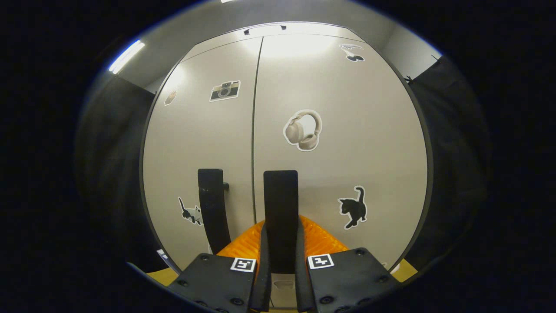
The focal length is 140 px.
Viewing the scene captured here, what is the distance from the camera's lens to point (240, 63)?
17.6 centimetres

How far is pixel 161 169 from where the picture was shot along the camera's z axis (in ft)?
0.552

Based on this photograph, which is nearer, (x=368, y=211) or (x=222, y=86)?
(x=368, y=211)

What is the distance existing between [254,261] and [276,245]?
0.046m

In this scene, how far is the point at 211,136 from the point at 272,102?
3.52 inches

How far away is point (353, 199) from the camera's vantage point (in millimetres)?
133

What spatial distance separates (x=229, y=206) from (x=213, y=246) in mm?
59

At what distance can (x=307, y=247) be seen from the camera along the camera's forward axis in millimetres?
78

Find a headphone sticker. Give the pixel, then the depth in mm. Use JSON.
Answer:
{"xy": [303, 129], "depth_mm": 148}

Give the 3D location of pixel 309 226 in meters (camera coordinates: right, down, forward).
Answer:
(0.027, 0.067, 0.110)

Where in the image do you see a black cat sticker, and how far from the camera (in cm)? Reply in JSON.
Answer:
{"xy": [352, 207], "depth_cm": 13.2}

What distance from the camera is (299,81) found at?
0.159 metres

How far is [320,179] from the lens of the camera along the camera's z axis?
0.462 ft

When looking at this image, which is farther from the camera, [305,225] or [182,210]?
[182,210]

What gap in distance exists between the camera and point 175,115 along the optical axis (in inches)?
6.89

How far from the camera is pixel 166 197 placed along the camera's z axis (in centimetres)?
16.3

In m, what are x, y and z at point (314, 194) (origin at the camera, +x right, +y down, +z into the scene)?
(0.037, 0.041, 0.139)

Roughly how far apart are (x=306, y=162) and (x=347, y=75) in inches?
6.42

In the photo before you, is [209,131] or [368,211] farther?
[209,131]
